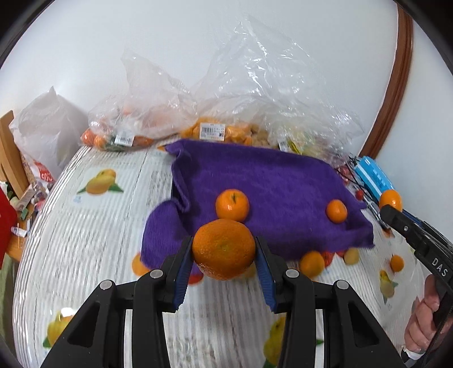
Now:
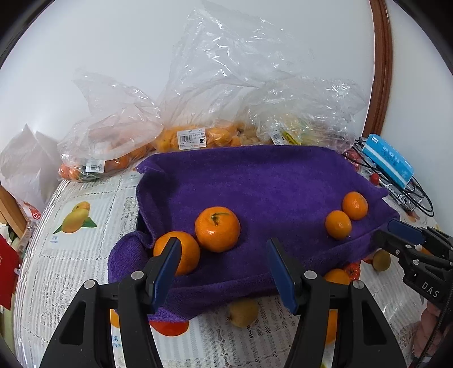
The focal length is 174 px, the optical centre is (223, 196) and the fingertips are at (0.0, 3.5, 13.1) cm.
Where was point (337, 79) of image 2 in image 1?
[342, 109]
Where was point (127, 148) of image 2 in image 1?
[163, 130]
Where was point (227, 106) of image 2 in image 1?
[248, 110]
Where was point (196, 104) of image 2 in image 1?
[224, 103]
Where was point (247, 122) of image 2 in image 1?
[262, 127]
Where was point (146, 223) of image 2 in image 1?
[181, 193]
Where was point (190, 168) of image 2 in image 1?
[210, 156]
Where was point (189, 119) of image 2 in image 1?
[214, 115]
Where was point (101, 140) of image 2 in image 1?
[135, 117]
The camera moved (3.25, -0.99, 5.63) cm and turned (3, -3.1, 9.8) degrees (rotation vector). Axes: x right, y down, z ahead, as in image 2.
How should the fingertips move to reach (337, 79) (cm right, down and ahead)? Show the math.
Match in image 1: (342, 109)
Lens distortion: too large to triangulate
Depth by eye: about 15.8 cm
Right of the camera: about 15.4 cm
Down from the camera: about -15.9 cm
Offset = (right, down, depth) - fingertips = (15.4, -15.9, 15.8) - (0.0, 3.5, 13.1) = (15.4, -19.4, 2.7) cm
Between the fingers? no
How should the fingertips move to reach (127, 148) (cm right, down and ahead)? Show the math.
Match in image 1: (163, 130)
Lens distortion: too large to triangulate
Depth by eye: about 22.2 cm
Right of the camera: about -14.2 cm
Down from the camera: about -7.1 cm
Offset = (right, down, depth) - fingertips = (-14.2, -7.1, 22.2) - (0.0, 3.5, 13.1) = (-14.2, -10.6, 9.1) cm
Between the fingers? no
